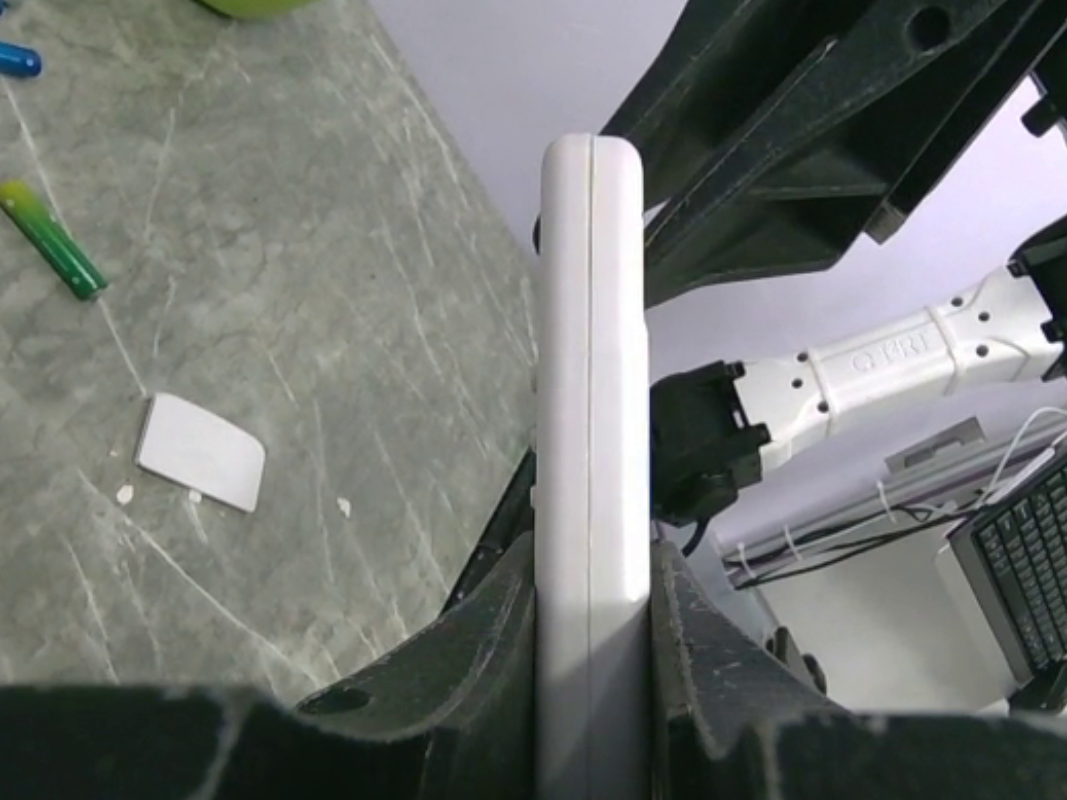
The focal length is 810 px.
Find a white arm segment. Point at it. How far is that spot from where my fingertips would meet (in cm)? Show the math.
Where the fingertips would meet: at (606, 555), depth ≈ 14.9 cm
White arm segment: at (981, 340), depth ≈ 48.0 cm
Ahead = object depth - fingertip depth = 48.0 - 14.9 = 33.1 cm
Right of the fingertips ≈ 21.1 cm
Down from the fingertips ≈ -8.9 cm
Total distance = √(ahead² + right² + down²) = √(33.1² + 21.1² + (-8.9)²) = 40.2 cm
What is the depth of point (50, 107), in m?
0.317
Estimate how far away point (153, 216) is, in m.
0.341
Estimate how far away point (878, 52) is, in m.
0.153
